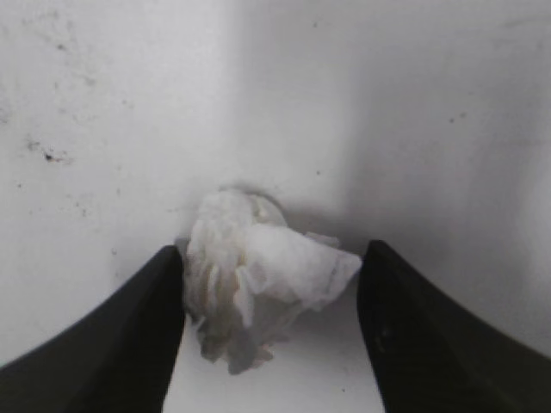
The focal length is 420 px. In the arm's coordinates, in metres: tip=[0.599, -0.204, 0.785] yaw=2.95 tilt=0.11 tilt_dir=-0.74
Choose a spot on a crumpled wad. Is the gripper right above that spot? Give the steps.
Crumpled wad: at (254, 275)
Where the gripper would land: (273, 279)
Error right in the picture ≈ -0.004 m
Error up in the picture ≈ 0.008 m
Picture right, in the arm's axes = (cos(yaw), sin(yaw)) = (cos(2.95), sin(2.95)) = (-0.982, 0.190)
Picture up, in the arm's axes = (-sin(yaw), cos(yaw)) = (-0.190, -0.982)
Move = error right × picture right + error up × picture up = -0.004 × (-0.982, 0.190) + 0.008 × (-0.190, -0.982) = (0.002, -0.009) m
Goal = tip + move = (0.599, -0.204) + (0.002, -0.009) = (0.601, -0.213) m
Distance to move = √(0.002² + (-0.009)²) = 0.009 m
Lined up (within 0.02 m)? 0.009 < 0.02, so yes
